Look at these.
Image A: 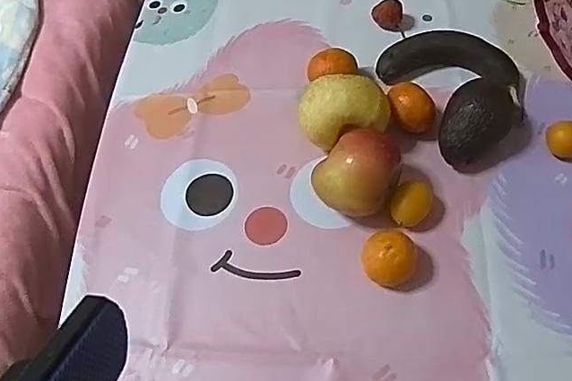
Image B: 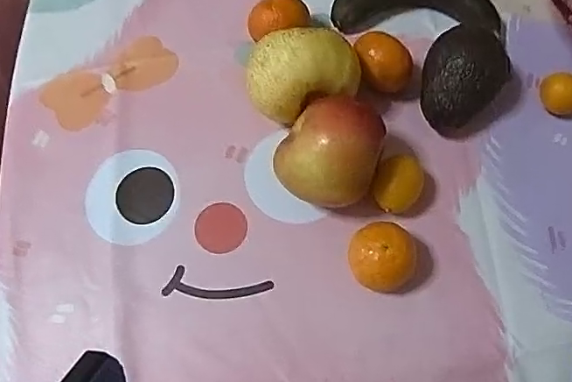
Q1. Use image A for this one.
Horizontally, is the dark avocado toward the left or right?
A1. Right

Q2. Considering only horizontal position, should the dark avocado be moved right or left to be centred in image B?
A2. Left

